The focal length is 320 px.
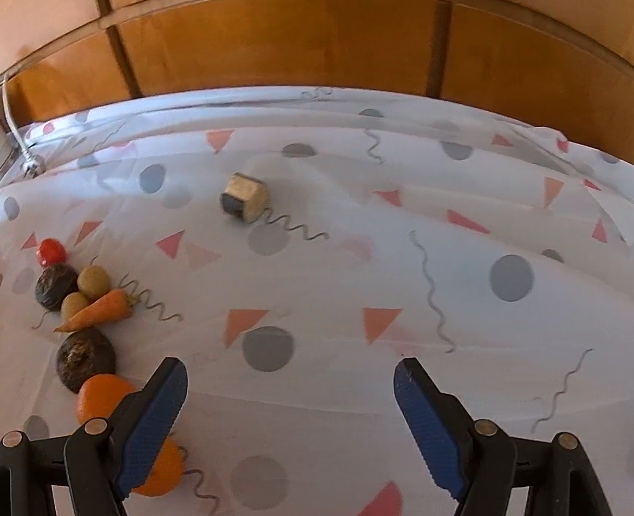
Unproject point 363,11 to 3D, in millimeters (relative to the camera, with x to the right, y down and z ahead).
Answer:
(54, -254, 257)

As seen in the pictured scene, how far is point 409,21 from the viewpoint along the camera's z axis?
10.13 inches

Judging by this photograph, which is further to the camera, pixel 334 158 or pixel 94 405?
pixel 334 158

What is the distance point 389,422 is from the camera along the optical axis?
157 millimetres

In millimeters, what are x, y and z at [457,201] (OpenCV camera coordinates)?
(116, -47, 243)

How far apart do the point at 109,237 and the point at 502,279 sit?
1.026 ft

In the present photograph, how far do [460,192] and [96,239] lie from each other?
32.3 cm

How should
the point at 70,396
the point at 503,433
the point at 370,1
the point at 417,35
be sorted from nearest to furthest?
the point at 503,433 → the point at 70,396 → the point at 370,1 → the point at 417,35

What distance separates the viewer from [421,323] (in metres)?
0.19

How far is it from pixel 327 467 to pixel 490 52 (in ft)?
1.31

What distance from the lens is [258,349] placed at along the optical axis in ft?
0.60

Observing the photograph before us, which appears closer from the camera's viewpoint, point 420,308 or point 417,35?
point 420,308

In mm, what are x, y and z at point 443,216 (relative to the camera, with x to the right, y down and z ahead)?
(99, -33, 236)

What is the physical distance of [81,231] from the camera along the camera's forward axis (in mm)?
247

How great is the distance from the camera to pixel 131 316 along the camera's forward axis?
0.650ft

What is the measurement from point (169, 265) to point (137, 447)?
17.9cm

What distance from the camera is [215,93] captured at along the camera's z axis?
0.33 meters

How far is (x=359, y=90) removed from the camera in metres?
0.33

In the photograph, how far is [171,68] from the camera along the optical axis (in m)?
0.32

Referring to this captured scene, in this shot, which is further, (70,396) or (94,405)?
(70,396)

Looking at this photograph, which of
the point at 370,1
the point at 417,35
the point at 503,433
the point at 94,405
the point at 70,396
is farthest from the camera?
the point at 417,35

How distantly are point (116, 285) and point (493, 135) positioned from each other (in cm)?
40.2

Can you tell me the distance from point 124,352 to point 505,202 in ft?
1.05
